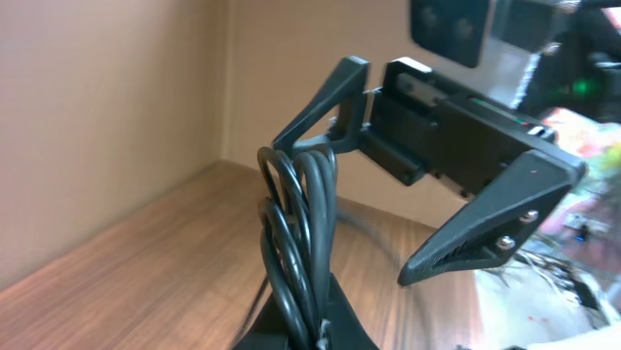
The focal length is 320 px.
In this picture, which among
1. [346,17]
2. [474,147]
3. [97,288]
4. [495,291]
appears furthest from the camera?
[495,291]

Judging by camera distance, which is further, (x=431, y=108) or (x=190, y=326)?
(x=190, y=326)

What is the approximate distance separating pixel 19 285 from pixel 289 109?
27.24 inches

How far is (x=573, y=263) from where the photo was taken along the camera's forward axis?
2.15 meters

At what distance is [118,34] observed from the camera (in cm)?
59.8

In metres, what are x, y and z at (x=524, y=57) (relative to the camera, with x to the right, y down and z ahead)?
(0.096, -0.053, 0.139)

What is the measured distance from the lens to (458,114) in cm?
16.1

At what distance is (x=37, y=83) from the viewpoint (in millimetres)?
498

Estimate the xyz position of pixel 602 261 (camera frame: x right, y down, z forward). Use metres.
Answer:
(1.889, 0.561, 2.018)

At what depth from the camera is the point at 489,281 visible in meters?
2.00

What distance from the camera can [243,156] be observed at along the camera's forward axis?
1039 millimetres

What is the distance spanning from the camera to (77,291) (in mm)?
537

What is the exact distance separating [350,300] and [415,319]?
0.421 ft

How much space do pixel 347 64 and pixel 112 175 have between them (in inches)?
26.18

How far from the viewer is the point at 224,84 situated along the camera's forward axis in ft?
3.12

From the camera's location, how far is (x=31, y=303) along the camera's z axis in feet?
1.66

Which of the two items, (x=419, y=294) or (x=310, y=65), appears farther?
(x=310, y=65)

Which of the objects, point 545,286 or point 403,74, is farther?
point 545,286

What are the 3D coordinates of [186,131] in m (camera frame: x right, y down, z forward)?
(-0.337, -0.119, 0.856)

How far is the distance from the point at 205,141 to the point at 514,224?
2.988 feet

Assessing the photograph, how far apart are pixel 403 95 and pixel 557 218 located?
2.62 metres

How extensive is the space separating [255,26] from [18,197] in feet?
2.14

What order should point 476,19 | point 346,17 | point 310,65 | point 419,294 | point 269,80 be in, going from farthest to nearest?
point 269,80 → point 310,65 → point 346,17 → point 419,294 → point 476,19
